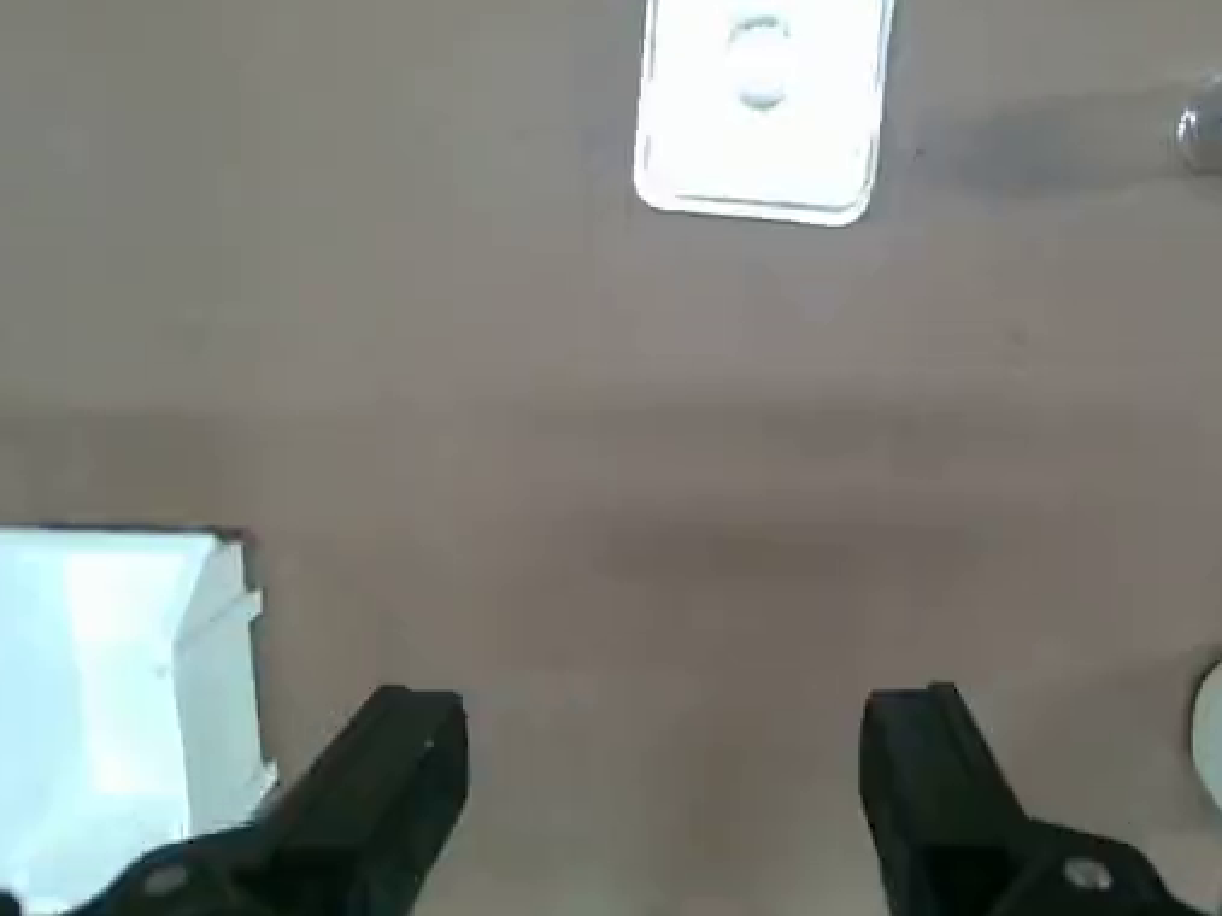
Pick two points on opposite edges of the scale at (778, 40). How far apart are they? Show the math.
True size ~ 14.3 cm
Endpoints: (648, 28), (885, 51)
Size in the image = sqrt((885 - 648)**2 + (51 - 28)**2) = 238 px
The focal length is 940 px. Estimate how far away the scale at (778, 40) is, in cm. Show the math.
Depth = focal length * true size / size in the image = 940 * 14.3 / 238 = 56.5 cm
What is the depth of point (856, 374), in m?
0.627
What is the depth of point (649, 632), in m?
0.667
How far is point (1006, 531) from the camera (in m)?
0.648
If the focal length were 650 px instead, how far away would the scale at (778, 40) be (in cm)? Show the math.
Depth = focal length * true size / size in the image = 650 * 14.3 / 238 = 39.1 cm
